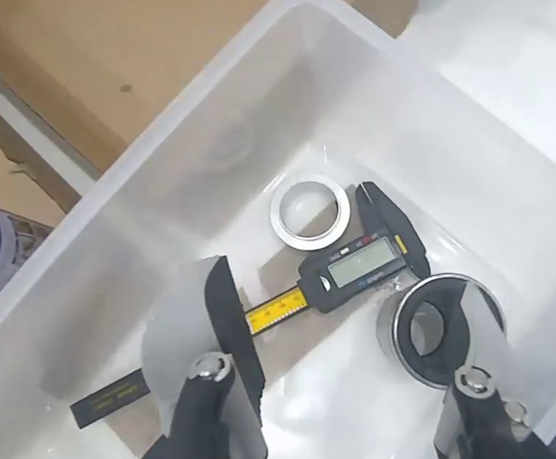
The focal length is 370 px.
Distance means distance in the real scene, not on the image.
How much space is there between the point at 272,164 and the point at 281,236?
0.048 meters

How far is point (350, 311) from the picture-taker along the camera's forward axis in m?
0.222

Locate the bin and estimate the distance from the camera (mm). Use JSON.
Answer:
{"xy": [320, 1], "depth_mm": 168}

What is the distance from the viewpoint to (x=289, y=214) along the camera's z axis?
0.787 feet

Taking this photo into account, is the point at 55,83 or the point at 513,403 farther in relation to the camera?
the point at 55,83

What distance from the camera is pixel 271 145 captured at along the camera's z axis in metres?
0.224

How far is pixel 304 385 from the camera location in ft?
0.708

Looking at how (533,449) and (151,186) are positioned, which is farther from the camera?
(151,186)

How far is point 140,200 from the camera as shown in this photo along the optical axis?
0.562ft

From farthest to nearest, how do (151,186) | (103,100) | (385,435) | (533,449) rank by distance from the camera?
(103,100) > (385,435) > (151,186) > (533,449)

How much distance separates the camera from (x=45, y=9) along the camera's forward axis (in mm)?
322

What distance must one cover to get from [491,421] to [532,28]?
29.7 cm

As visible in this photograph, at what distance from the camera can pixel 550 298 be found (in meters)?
0.200

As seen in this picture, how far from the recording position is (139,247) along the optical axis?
191 mm

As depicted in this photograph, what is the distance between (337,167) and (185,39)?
147 millimetres

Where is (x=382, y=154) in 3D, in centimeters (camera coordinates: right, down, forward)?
(6.7, -4.8, 23.9)

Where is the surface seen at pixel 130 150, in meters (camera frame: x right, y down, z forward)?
(-0.058, -0.031, 0.161)

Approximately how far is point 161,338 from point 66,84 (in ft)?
0.860
